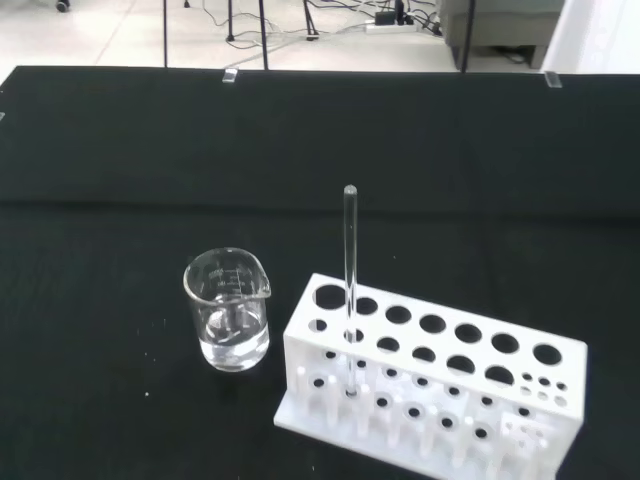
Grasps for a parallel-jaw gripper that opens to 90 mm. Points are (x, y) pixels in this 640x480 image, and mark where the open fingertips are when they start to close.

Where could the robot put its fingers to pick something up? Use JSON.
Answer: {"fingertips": [[177, 307], [279, 288]]}

